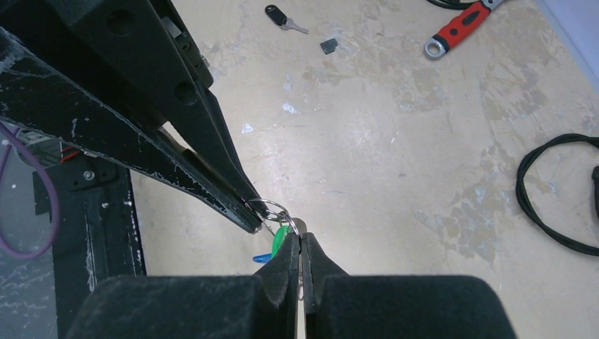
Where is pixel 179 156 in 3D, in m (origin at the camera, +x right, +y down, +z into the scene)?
(-0.052, -0.007, 0.127)

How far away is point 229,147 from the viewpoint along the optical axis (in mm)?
167

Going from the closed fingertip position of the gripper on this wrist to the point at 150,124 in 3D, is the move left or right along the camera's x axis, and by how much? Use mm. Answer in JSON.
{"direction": "left", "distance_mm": 60}

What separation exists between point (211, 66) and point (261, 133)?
0.476 feet

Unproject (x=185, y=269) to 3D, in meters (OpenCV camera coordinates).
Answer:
(-0.158, 0.126, 0.401)

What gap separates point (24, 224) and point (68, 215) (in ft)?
0.193

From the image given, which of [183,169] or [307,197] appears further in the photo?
[307,197]

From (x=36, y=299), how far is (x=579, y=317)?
683 mm

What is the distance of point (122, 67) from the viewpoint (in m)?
0.095

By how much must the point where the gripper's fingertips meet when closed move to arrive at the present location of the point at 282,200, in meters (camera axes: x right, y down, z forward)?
(-0.030, 0.011, 0.277)

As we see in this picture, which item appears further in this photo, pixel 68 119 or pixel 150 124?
pixel 150 124

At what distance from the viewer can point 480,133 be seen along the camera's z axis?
0.448 metres

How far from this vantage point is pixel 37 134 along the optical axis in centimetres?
44.7

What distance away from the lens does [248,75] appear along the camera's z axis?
48.3 cm

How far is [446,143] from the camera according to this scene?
44.4cm

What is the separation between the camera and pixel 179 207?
42.5 centimetres

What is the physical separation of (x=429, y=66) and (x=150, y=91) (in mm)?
472

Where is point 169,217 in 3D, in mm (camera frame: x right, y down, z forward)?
(-187, 61, 421)

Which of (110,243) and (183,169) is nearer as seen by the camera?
(183,169)

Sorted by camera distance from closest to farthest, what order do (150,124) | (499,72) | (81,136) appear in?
(81,136) → (150,124) → (499,72)

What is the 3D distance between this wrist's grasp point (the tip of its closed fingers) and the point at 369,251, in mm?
280

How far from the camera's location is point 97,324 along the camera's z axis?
0.030 metres

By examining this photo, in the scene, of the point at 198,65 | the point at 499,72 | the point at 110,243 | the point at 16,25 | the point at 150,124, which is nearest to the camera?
the point at 16,25

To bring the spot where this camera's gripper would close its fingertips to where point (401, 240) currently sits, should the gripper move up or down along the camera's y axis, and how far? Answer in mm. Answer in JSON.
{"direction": "down", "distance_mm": 63}

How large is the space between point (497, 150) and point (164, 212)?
1.577 ft

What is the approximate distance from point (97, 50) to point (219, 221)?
0.351 meters

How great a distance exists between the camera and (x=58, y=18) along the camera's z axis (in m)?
0.087
